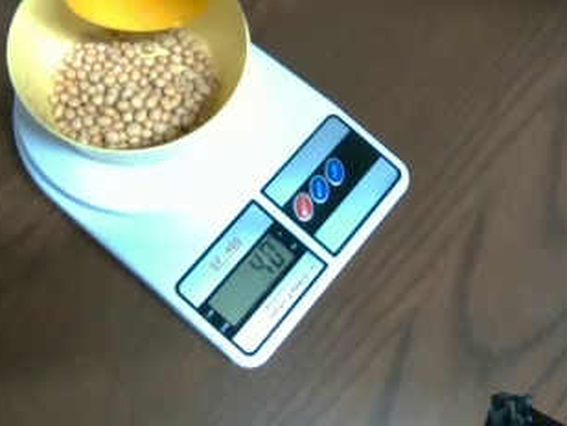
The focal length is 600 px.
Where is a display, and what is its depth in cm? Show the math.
Position in the image: (253, 279)
Opposite edges: (222, 314), (283, 243)
Size in pixels = √((283 - 222)² + (314 - 243)²) = 94 px
Real size ≈ 5.2 cm
Depth = focal length × real size / size in pixels = 600 × 5.2 / 94 = 33.2 cm
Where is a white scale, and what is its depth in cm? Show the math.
Position in the image: (236, 224)
Opposite edges: (117, 258), (280, 65)
Size in pixels = √((280 - 117)² + (258 - 65)²) = 253 px
Real size ≈ 15.1 cm
Depth = focal length × real size / size in pixels = 600 × 15.1 / 253 = 35.8 cm
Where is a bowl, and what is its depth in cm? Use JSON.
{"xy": [48, 26], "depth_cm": 31.8}
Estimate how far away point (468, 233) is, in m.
0.35
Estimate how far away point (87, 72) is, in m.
0.33
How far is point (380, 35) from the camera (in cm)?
39.6
